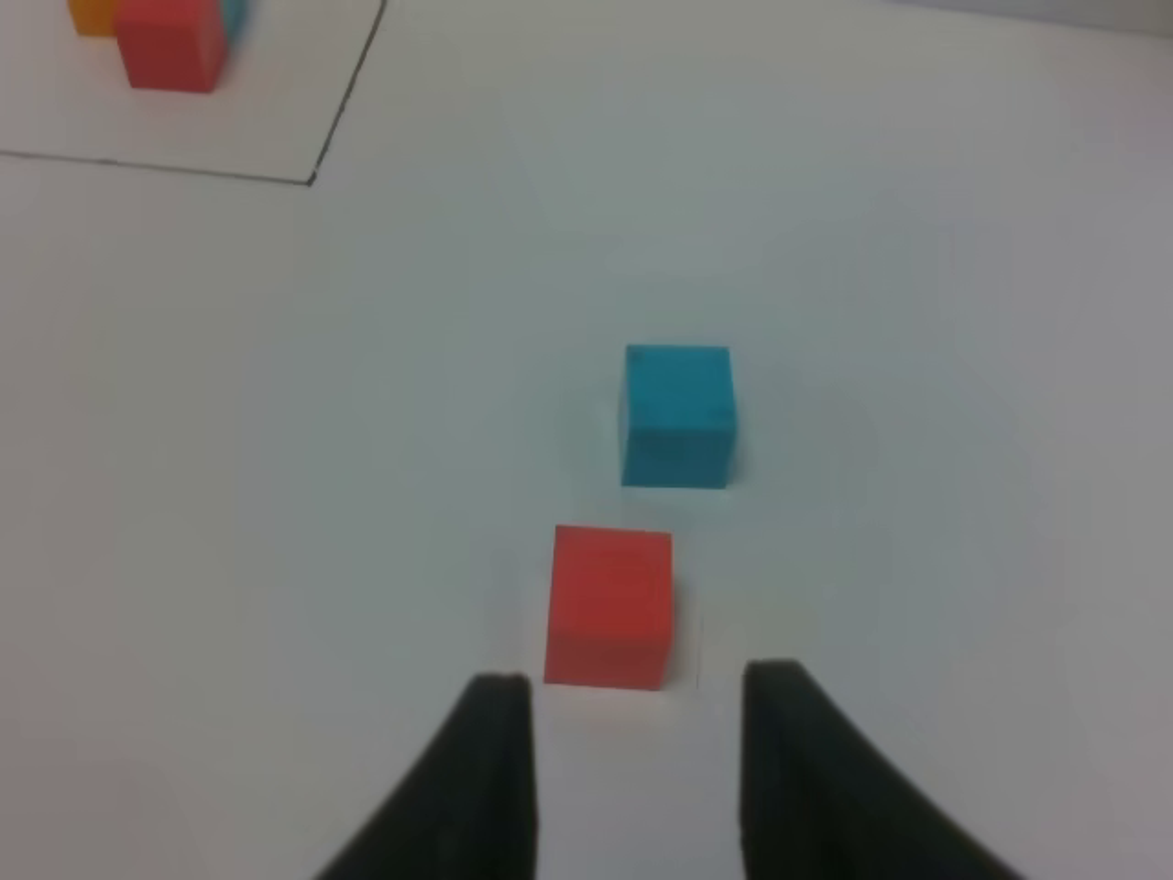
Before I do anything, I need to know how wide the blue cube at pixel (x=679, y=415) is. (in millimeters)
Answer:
The blue cube at pixel (x=679, y=415): about 41 mm.
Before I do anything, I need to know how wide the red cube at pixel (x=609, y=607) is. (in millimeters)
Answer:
The red cube at pixel (x=609, y=607): about 40 mm.
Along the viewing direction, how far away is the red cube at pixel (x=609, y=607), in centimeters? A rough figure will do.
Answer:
36 cm or so.
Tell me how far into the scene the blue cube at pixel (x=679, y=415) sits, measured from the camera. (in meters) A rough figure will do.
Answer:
0.41 m from the camera.
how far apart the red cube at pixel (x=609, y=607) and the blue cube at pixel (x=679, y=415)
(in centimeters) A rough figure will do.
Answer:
I'd say 8 cm.
